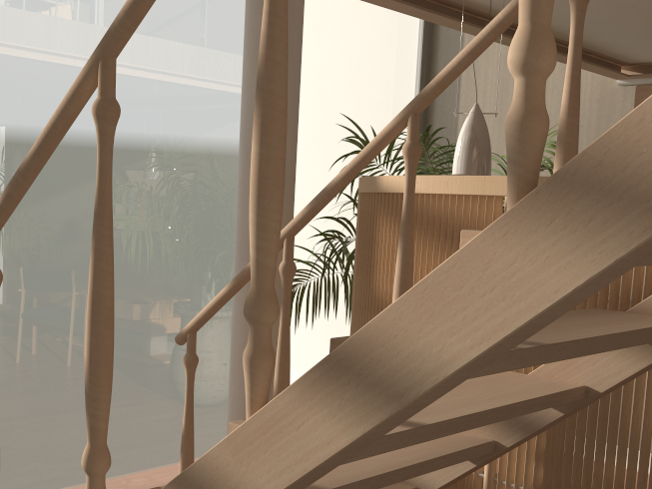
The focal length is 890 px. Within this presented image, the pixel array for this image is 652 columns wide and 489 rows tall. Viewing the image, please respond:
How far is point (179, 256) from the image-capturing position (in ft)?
16.3

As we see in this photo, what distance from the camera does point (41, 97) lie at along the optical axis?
4.28m

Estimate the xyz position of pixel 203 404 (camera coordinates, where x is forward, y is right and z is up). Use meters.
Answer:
(5.19, -0.73, -0.95)

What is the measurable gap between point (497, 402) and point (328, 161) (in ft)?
14.0

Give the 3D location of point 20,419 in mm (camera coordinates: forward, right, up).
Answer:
(4290, -1518, -869)

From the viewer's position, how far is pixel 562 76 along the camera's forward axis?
5.92 meters

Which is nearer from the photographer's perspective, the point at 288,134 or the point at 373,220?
the point at 373,220

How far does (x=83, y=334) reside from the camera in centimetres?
454

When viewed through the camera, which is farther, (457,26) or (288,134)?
(457,26)

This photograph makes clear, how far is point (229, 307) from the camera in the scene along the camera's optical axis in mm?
5298

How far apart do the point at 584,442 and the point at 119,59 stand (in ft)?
10.9

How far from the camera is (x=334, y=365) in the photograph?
1.19m

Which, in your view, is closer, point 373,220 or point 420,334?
point 420,334

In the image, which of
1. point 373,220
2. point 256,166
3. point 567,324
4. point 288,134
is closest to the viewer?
point 256,166

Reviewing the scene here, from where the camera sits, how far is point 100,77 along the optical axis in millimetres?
1580

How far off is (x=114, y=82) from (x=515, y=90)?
2.69 feet

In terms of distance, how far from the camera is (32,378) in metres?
4.33

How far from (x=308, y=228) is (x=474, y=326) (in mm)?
4739

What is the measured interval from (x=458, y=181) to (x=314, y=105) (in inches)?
136

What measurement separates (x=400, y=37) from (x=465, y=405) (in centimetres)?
501

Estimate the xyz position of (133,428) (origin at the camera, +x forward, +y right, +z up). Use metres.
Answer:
(4.81, -1.07, -1.02)

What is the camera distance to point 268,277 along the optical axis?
4.30 ft

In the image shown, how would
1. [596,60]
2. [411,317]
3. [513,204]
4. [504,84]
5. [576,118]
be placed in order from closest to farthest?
1. [513,204]
2. [411,317]
3. [576,118]
4. [596,60]
5. [504,84]
